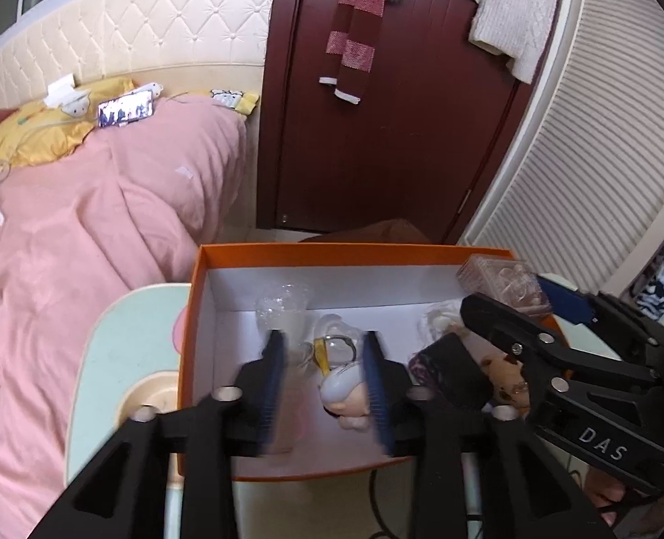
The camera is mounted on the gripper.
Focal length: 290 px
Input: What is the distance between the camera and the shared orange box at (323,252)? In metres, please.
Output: 0.175
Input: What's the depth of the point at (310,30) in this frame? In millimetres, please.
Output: 542
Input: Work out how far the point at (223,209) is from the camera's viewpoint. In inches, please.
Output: 20.6
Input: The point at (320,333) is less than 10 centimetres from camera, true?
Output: No
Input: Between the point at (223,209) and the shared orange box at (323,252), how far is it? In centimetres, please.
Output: 42.0
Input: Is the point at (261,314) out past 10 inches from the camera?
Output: No
